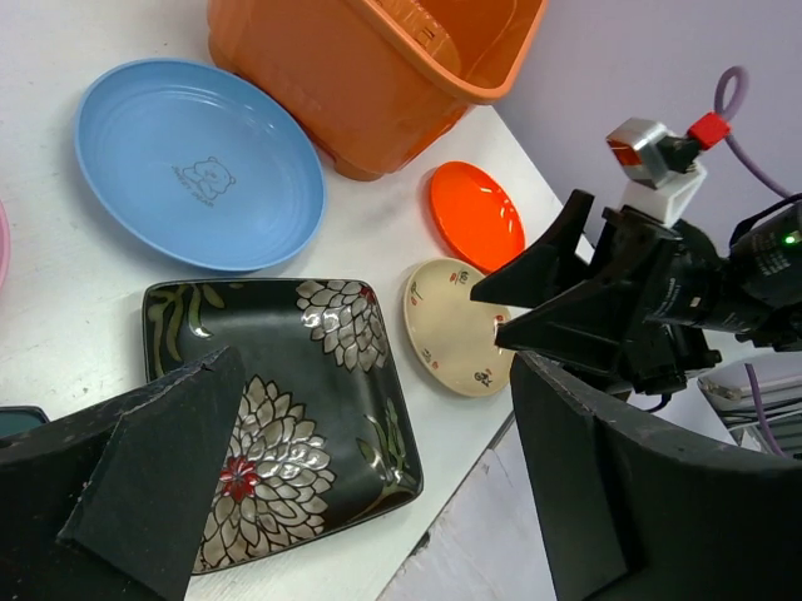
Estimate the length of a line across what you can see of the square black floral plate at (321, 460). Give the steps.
Real size ≈ 19.2 cm
Opposite edges: (250, 279), (312, 539)
Size in the image = √((312 − 250)² + (539 − 279)²) = 267 px
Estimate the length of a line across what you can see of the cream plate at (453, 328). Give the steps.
Real size ≈ 15.2 cm
Opposite edges: (416, 269), (502, 387)
Size in the image = √((502 − 416)² + (387 − 269)²) = 146 px
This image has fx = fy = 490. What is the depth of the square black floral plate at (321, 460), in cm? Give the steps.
Depth = focal length × real size / size in the image = 490 × 19.2 / 267 = 35.2 cm
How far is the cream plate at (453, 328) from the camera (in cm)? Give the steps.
Depth = focal length × real size / size in the image = 490 × 15.2 / 146 = 51.0 cm
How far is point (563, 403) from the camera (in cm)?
10.3
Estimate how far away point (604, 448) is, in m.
0.08
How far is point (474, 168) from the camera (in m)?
0.62
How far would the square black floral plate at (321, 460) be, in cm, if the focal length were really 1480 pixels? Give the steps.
Depth = focal length × real size / size in the image = 1480 × 19.2 / 267 = 106.4 cm
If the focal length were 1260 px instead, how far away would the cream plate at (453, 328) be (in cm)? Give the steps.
Depth = focal length × real size / size in the image = 1260 × 15.2 / 146 = 131.2 cm
